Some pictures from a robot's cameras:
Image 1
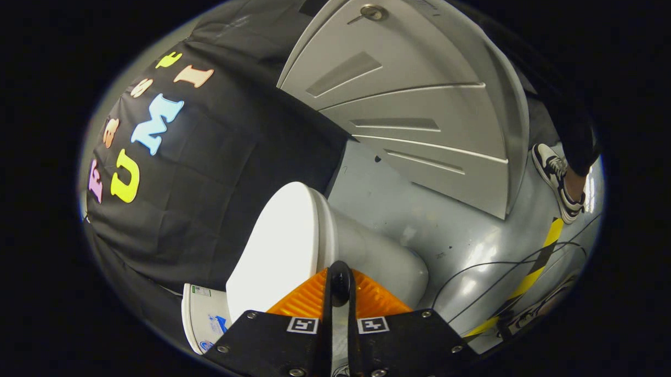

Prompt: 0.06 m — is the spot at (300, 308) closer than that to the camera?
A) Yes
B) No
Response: B

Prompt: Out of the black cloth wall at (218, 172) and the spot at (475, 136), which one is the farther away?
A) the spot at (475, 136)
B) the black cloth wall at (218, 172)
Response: B

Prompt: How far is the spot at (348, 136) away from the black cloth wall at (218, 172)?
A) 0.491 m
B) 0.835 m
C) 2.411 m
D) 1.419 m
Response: B

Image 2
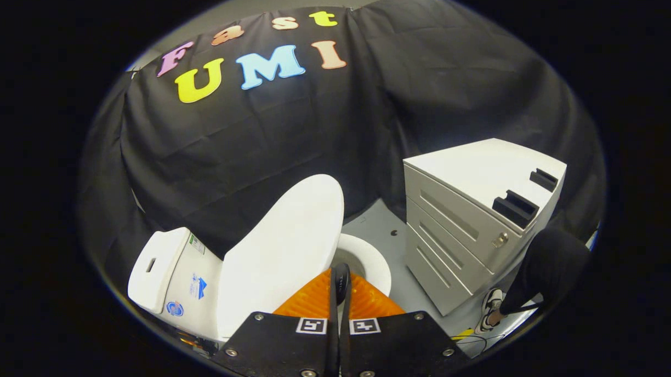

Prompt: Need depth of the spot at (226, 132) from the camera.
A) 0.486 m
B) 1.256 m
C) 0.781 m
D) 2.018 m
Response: C

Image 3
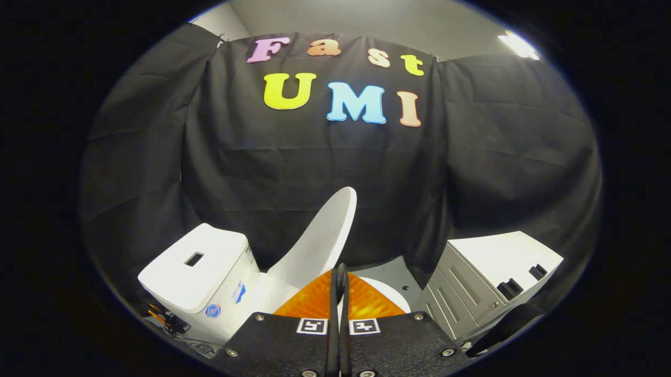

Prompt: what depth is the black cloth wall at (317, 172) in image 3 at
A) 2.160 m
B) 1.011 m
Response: B

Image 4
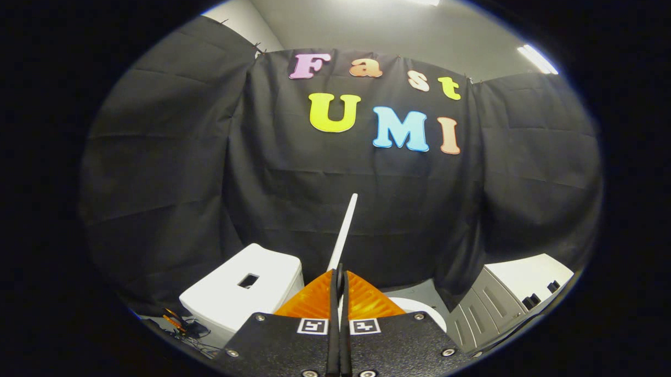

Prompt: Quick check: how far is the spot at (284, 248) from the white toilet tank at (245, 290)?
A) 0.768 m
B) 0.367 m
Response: A

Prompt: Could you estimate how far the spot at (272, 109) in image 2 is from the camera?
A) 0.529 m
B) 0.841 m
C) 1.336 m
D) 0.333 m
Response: B

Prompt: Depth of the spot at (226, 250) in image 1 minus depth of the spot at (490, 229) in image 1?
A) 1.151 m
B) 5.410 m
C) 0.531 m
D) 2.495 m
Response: C

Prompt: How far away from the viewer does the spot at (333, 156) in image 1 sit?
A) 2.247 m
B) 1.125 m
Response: B

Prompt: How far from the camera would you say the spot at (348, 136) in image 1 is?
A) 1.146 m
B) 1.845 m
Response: A

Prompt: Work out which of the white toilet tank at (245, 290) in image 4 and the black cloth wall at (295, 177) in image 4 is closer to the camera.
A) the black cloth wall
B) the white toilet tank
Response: B

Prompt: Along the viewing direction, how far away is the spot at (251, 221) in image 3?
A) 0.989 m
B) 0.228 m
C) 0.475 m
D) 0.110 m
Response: A

